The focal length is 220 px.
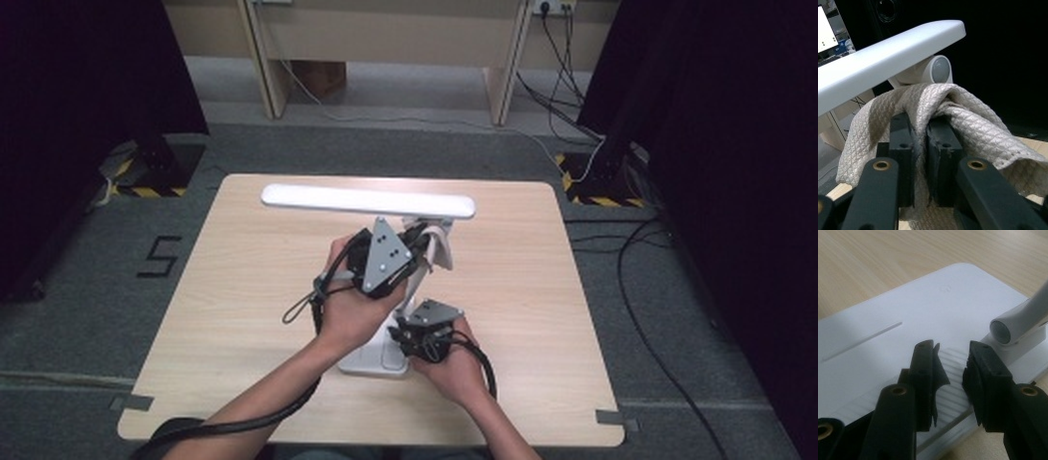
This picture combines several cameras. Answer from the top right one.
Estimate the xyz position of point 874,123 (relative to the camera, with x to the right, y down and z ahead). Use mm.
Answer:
(-31, 5, 113)

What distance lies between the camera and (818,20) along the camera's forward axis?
170.2cm

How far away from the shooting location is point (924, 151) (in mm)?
91

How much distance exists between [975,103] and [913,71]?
3.4cm

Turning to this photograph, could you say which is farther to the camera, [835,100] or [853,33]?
[853,33]

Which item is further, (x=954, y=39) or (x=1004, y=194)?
(x=954, y=39)

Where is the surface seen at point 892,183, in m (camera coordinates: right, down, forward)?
(-0.012, 0.019, 0.060)

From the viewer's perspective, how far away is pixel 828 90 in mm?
68

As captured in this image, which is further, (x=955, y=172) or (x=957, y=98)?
(x=957, y=98)

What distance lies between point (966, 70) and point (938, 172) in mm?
1265

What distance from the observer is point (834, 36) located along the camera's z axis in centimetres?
181.5

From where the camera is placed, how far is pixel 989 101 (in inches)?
53.12

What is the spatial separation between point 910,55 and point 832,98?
41mm

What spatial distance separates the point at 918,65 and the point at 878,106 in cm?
3.0

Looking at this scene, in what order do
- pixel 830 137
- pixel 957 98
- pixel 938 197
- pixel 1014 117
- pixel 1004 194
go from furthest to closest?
pixel 830 137 → pixel 1014 117 → pixel 957 98 → pixel 938 197 → pixel 1004 194

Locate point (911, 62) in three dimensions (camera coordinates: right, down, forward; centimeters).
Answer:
(-1.0, -2.4, 9.7)

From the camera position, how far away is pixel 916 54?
3.84 inches

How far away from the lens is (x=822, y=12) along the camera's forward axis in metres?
1.709

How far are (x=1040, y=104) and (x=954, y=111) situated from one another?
1230mm

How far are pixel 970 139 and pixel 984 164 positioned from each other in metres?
0.024

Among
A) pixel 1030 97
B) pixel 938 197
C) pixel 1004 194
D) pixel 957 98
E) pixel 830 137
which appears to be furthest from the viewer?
pixel 830 137

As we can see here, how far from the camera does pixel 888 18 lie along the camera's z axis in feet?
4.297

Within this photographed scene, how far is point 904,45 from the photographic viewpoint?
0.317ft
